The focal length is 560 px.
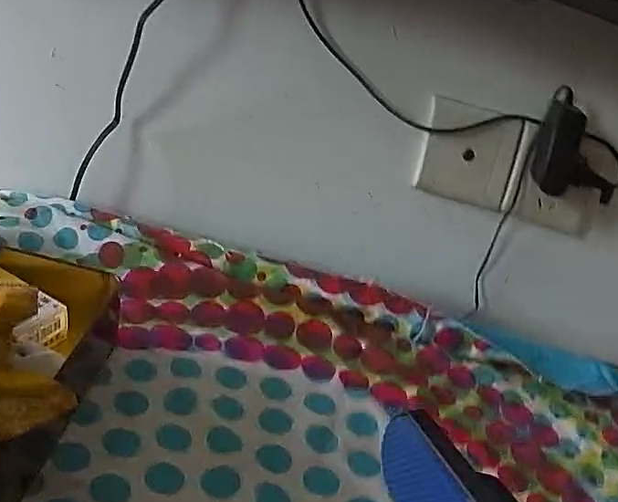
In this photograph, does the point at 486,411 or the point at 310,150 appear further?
the point at 310,150

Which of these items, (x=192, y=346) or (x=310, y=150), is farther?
(x=310, y=150)

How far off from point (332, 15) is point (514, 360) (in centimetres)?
33.1

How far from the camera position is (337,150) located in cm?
50.2

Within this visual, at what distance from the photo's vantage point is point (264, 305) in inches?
18.87

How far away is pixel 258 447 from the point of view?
355mm

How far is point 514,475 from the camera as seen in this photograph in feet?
1.241

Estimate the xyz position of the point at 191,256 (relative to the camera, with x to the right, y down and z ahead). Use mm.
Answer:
(-105, 5, 496)

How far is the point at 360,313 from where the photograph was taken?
49.7 cm

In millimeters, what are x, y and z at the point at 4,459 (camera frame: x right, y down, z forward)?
(-145, 106, 234)

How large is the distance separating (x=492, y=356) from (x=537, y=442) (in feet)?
0.296

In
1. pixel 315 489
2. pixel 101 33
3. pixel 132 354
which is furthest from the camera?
pixel 101 33

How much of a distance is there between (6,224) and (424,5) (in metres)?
0.424

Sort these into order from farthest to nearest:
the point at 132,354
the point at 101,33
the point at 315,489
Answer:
1. the point at 101,33
2. the point at 132,354
3. the point at 315,489

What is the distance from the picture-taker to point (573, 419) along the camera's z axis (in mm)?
448

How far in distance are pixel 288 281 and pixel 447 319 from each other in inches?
5.80

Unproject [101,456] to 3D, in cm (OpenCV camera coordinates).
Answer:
(-12.1, 12.8, 31.1)

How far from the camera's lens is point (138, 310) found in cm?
45.2

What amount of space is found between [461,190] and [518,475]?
0.246 metres

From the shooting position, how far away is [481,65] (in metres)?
0.452

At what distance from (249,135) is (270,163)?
3.2 centimetres

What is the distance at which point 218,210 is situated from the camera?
0.540 m

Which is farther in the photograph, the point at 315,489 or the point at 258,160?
the point at 258,160
